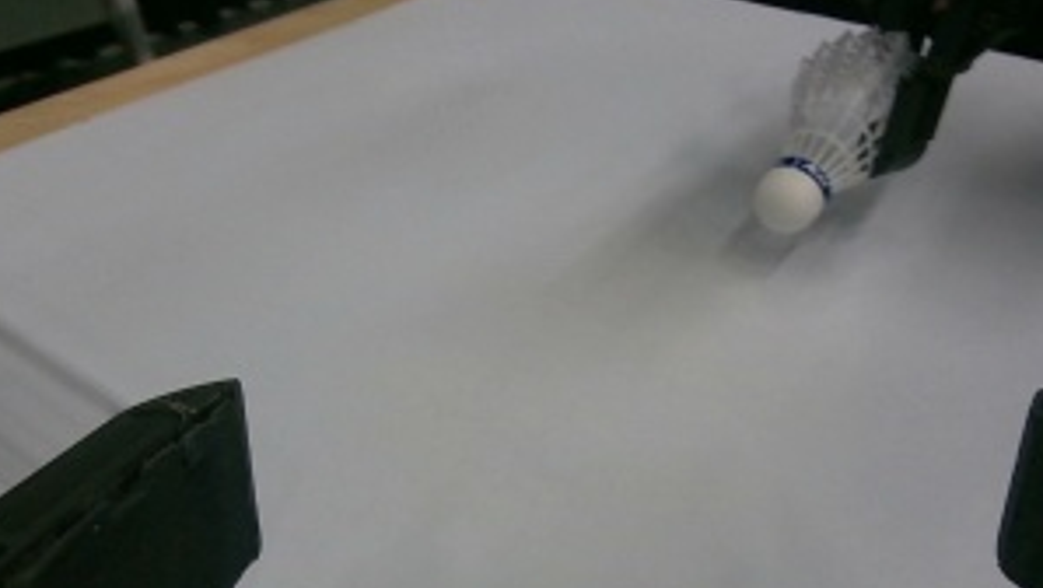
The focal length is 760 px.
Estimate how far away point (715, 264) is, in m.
0.320
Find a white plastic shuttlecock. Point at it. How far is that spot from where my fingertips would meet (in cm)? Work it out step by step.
Where the fingertips would meet: pixel (621, 436), depth: about 11.4 cm
White plastic shuttlecock: pixel (852, 71), depth: about 29.3 cm
Forward = object depth - fingertip depth = 29.3 - 11.4 = 17.9 cm
Right of the fingertips: about 10.5 cm
Down from the fingertips: about -12.9 cm
Straight-line distance = sqrt(forward^2 + right^2 + down^2) = sqrt(17.9^2 + 10.5^2 + (-12.9)^2) = 24.4 cm
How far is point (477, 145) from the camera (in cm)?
39.3
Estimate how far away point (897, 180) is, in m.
0.378
